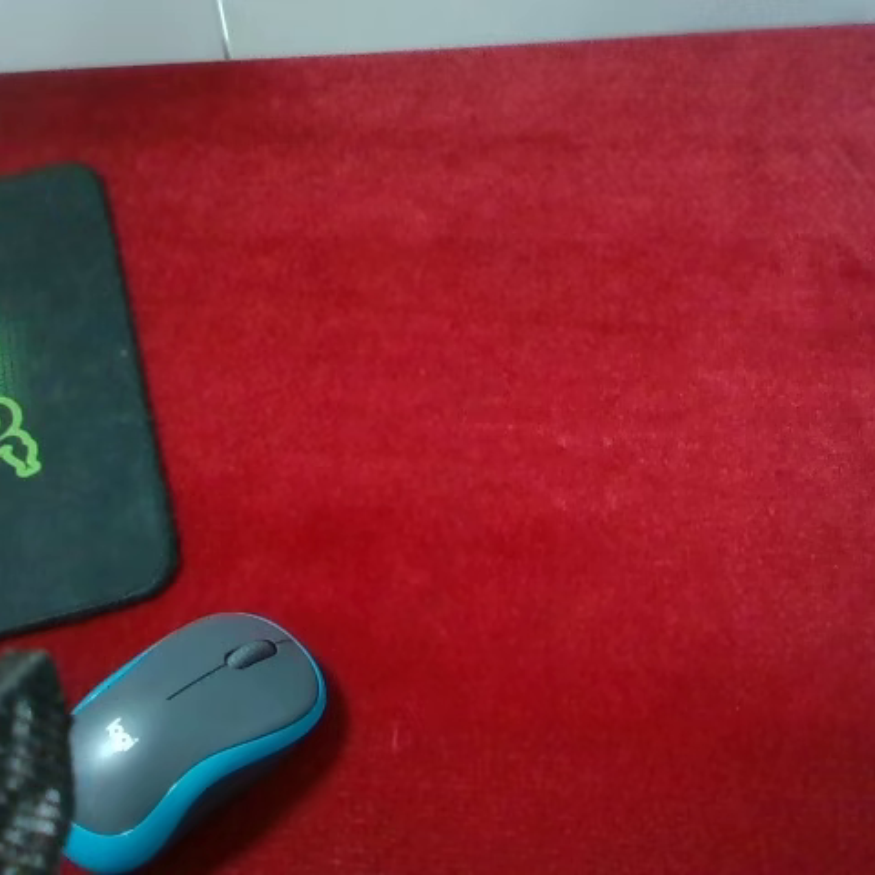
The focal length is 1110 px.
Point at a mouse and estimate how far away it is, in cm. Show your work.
Position in the image: (205, 710)
Edge pixels: (120, 668), (223, 800)
Apparent span = √((223 - 120)² + (800 - 668)²) = 167 px
Real span ≈ 5.5 cm
Distance = focal length · real span / apparent span = 1110 · 5.5 / 167 = 36.6 cm
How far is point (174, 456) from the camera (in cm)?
46.0
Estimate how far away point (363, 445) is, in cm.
46.1
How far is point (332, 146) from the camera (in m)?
0.59
